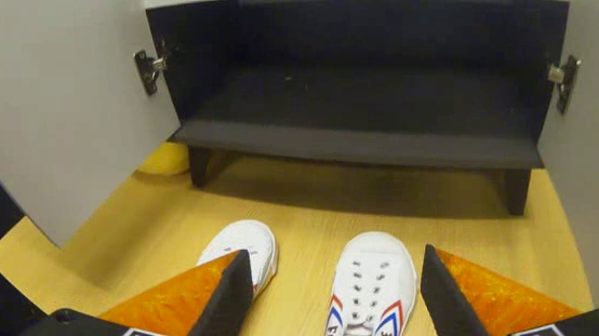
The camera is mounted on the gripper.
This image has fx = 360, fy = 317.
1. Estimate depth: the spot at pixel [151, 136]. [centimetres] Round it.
41
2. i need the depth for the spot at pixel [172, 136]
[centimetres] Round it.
44
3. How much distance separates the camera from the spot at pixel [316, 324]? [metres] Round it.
0.31
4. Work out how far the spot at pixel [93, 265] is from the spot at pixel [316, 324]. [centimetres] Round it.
30
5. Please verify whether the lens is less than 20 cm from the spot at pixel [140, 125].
No.
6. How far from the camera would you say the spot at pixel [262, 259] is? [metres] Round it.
0.35
